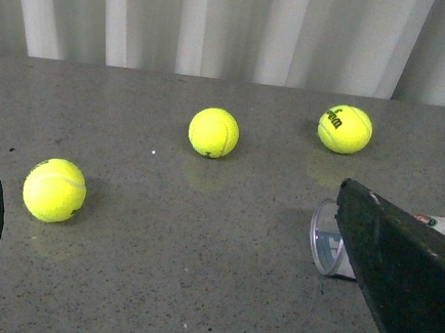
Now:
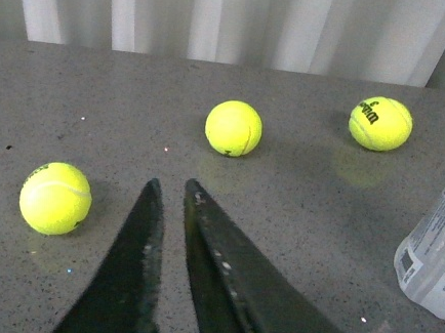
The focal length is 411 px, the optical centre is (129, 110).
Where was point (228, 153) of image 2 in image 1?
[208, 154]
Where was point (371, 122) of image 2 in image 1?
[336, 127]
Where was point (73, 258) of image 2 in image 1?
[70, 242]
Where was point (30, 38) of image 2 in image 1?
[30, 54]
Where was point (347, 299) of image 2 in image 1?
[308, 276]
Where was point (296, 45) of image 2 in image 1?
[273, 61]
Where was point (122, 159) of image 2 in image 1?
[114, 160]
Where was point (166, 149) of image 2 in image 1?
[154, 151]
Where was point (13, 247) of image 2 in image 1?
[17, 233]
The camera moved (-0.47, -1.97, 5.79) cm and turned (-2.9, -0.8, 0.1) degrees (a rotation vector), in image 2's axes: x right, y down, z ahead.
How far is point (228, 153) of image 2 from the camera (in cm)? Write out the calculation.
Match in image 1: (208, 154)
Lens distortion: small
Corrected for the turn = (208, 154) rotated by (2.9, 0.8, -0.1) degrees = (214, 133)
Disparity in y = 133 − 153 = -20 px
Pixels from centre = 133 − 110 = 23 px
Depth = (focal length × move down − pixels from centre × move ahead) ÷ disparity = (411 × (-1.97) − 23 × 5.79) ÷ (-20) = (-809.67 − 133.17) ÷ (-20) = -942.84 ÷ (-20) = 47.1 cm
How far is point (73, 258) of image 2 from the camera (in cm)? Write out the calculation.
Match in image 1: (70, 242)
Lens distortion: small
Corrected for the turn = (70, 242) rotated by (2.9, 0.8, -0.1) degrees = (77, 219)
Disparity in y = 219 − 258 = -39 px
Pixels from centre = 219 − 110 = 109 px
Depth = (focal length × move down − pixels from centre × move ahead) ÷ disparity = (411 × (-1.97) − 109 × 5.79) ÷ (-39) = (-809.67 − 631.11) ÷ (-39) = -1440.78 ÷ (-39) = 36.9 cm
